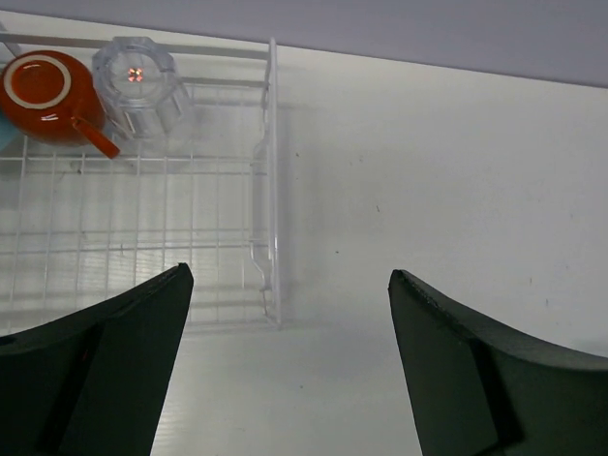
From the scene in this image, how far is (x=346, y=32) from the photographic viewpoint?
46.5 centimetres

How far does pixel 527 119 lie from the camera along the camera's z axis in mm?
541

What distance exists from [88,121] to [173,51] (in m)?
0.17

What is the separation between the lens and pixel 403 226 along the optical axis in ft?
1.56

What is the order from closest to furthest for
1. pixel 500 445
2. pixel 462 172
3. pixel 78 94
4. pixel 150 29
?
pixel 500 445 → pixel 78 94 → pixel 150 29 → pixel 462 172

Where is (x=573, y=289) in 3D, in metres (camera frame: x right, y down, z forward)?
(0.368, 0.085, 0.511)

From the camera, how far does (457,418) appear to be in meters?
0.08

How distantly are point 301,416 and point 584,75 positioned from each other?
614 mm

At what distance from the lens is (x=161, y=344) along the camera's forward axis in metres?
0.12

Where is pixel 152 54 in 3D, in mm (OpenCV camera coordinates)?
(-126, -144, 313)

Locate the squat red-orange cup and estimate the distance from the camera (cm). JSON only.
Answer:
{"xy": [41, 93], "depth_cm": 31.9}

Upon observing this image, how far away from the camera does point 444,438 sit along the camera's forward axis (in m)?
0.09

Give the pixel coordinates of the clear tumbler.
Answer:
(141, 81)

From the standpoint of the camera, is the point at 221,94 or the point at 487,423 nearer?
the point at 487,423

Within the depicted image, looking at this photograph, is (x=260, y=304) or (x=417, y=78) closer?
(x=260, y=304)

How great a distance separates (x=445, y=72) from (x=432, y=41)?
0.06 meters

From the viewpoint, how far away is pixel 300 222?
0.45m

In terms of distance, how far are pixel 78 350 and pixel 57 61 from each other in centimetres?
34.4

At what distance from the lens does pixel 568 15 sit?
1.428ft
